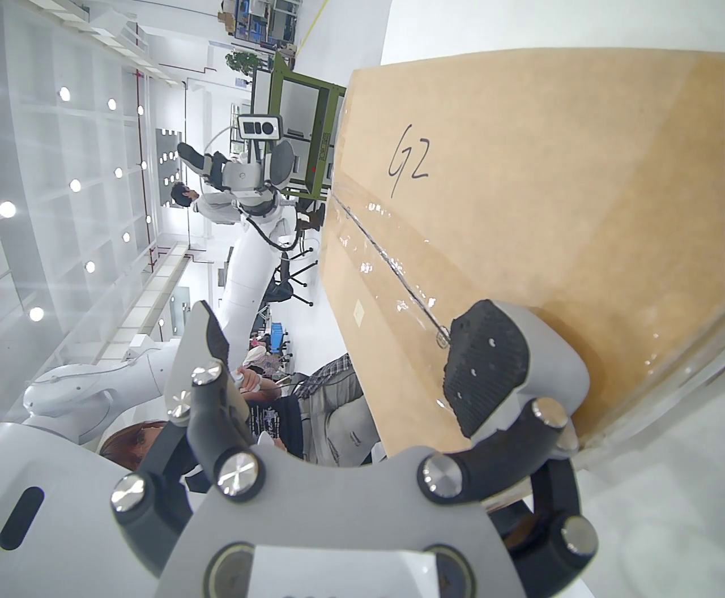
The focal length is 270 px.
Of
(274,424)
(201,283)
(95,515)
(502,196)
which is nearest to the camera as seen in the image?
(502,196)

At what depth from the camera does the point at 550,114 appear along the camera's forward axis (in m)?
0.115

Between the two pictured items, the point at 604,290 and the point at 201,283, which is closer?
the point at 604,290

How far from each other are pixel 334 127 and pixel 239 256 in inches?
56.71

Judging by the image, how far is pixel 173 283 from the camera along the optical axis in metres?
5.828

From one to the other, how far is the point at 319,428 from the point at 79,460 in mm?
716

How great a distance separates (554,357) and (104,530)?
0.496m

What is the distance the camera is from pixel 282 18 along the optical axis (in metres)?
4.214

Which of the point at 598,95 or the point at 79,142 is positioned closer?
the point at 598,95

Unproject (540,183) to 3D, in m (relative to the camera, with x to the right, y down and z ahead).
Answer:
(0.085, -0.049, 0.119)

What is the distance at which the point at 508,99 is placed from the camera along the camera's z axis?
0.441ft

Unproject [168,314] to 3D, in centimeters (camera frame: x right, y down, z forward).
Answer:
(-407.6, 51.0, 579.1)

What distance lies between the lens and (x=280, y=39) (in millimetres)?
4378

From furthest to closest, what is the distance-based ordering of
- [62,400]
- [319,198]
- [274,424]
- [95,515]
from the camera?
[319,198]
[274,424]
[62,400]
[95,515]

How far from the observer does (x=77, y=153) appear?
431.4 cm

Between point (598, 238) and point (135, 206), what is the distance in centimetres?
772.0

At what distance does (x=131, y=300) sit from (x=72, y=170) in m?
2.698

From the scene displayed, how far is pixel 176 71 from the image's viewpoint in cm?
503.4

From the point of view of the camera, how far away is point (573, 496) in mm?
67

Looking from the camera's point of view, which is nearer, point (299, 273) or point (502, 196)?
point (502, 196)

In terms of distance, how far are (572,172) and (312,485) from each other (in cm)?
14.5

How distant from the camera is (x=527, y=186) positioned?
0.124 meters

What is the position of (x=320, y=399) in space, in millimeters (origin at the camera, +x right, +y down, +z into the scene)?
(-128, 407, 1006)
